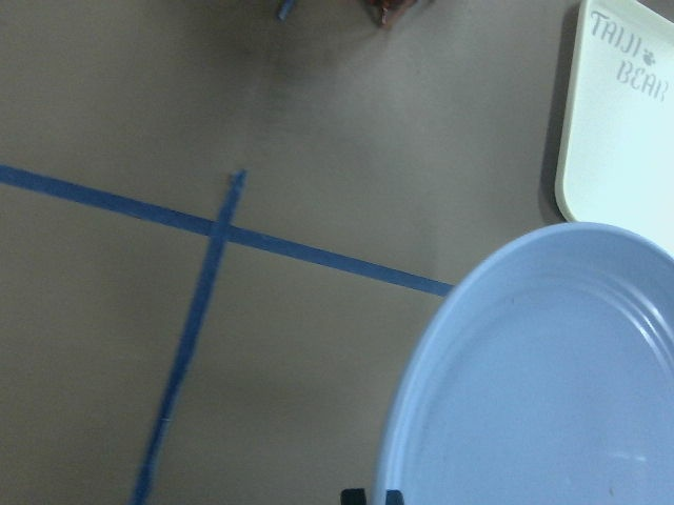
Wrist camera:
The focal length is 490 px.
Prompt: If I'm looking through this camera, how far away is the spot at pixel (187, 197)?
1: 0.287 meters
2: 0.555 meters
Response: 1

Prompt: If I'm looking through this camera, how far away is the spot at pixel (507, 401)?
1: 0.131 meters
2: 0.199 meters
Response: 2

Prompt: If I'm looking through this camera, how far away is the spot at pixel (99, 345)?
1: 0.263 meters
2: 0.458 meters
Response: 1

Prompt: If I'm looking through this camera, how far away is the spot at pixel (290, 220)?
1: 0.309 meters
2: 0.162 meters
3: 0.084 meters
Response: 1

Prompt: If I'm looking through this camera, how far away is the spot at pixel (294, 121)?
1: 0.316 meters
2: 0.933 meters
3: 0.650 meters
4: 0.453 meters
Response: 1

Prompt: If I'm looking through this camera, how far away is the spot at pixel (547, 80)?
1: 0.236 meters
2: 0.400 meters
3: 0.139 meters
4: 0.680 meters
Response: 2

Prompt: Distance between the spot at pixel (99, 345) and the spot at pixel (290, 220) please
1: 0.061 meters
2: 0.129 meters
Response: 2

